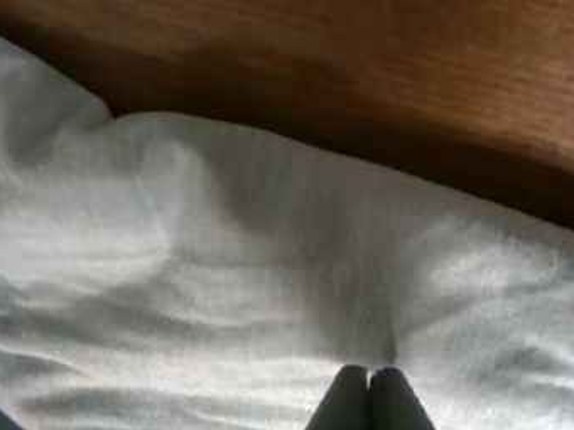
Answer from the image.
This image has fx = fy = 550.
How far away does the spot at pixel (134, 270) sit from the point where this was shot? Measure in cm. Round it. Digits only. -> 13
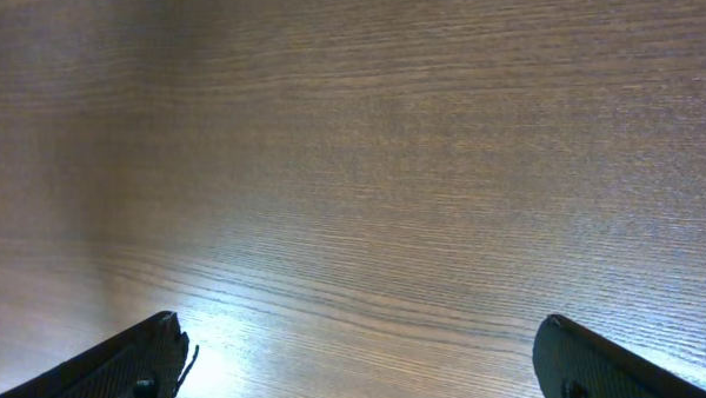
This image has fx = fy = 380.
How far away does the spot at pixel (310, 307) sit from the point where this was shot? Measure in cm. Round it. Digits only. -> 30
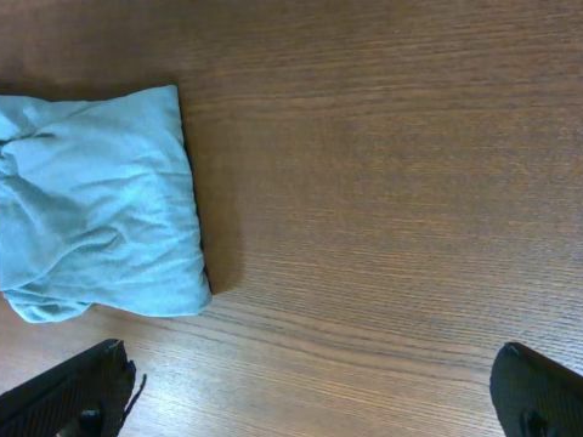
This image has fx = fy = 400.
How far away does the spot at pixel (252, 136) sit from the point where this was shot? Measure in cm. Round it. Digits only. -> 28
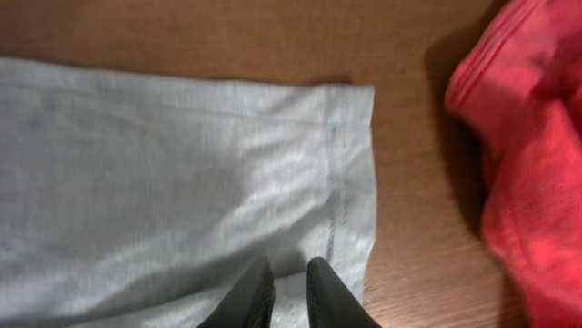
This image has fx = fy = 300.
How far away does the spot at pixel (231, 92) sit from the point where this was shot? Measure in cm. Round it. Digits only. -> 14
